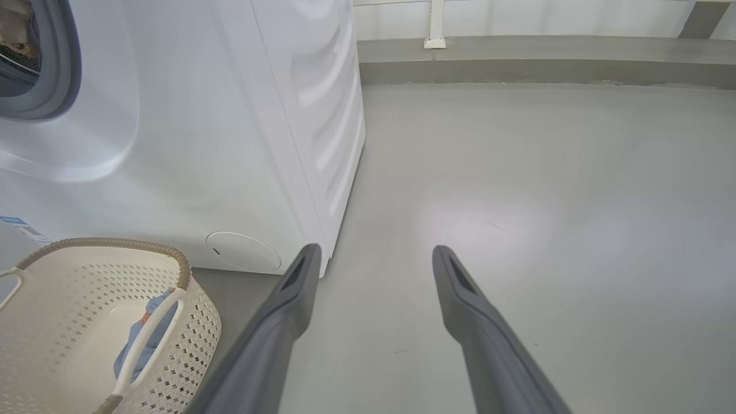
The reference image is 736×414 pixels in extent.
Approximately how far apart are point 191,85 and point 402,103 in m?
0.68

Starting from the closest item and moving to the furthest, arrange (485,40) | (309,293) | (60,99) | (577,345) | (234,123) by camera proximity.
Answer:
(309,293) < (234,123) < (60,99) < (577,345) < (485,40)

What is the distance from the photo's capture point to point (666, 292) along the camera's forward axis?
14.74 inches

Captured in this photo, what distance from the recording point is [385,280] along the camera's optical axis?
1.429 ft

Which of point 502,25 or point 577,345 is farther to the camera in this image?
point 502,25

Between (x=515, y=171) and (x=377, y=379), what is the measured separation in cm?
46.9

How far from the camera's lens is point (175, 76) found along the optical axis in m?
0.21

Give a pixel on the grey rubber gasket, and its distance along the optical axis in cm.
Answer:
(60,86), 24.8 cm

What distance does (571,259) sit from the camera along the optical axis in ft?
1.40

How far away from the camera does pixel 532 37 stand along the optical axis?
0.92m

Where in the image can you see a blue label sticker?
[19,225]

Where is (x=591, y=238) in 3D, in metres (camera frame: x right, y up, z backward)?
(0.363, -0.052, -0.448)

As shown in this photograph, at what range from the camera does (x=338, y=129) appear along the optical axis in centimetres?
45.9

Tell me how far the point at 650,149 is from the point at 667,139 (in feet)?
0.23

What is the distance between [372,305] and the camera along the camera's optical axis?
410mm

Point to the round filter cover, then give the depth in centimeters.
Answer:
(244, 252), 39.1 centimeters

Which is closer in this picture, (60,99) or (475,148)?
(60,99)

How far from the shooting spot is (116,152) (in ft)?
0.98

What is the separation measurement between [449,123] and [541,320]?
0.51 metres

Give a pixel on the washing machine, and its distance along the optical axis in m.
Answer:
[218, 143], 0.252 m

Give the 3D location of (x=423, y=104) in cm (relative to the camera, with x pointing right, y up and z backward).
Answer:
(15.9, 29.2, -79.9)
